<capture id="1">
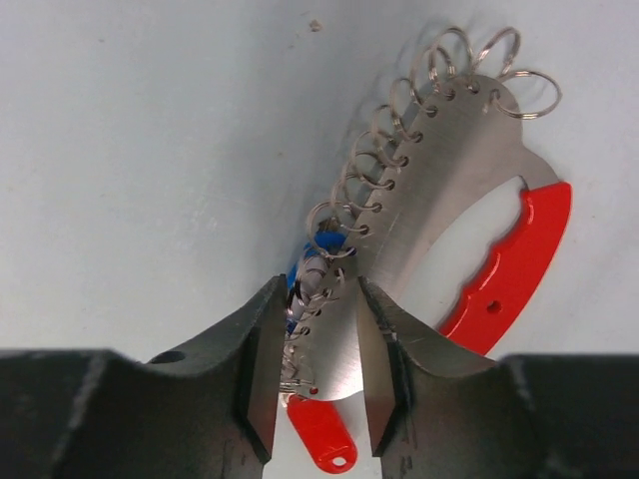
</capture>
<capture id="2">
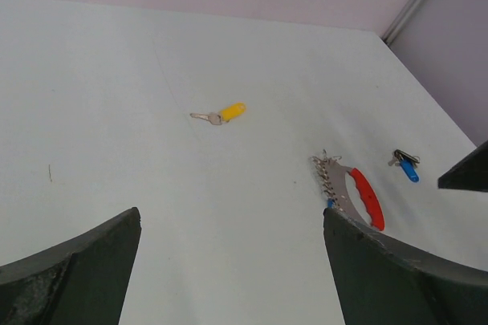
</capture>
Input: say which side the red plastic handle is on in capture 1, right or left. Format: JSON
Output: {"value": "right"}
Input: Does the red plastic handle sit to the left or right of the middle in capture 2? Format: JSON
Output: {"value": "right"}
